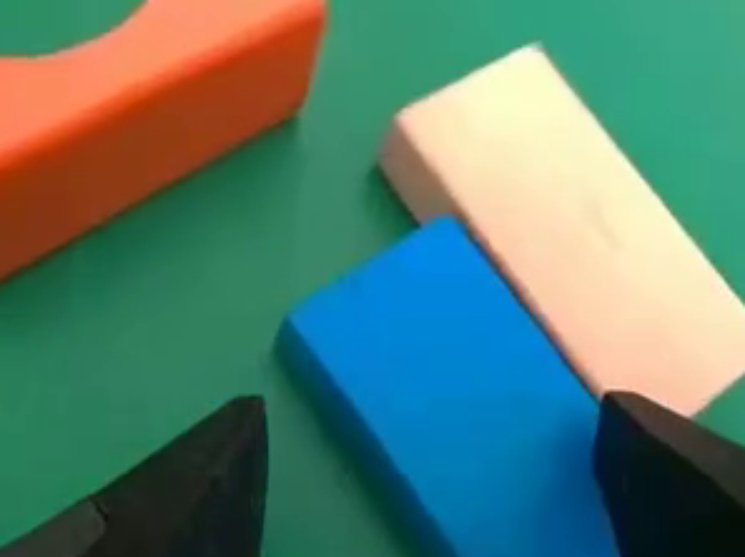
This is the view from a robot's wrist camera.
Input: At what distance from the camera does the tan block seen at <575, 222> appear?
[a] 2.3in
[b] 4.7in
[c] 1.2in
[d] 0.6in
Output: b
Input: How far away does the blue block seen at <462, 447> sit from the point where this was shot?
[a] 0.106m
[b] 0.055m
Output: a
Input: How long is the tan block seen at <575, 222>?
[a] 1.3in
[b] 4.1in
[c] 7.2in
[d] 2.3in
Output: d
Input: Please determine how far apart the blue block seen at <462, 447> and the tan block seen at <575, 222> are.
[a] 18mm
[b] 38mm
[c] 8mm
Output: b
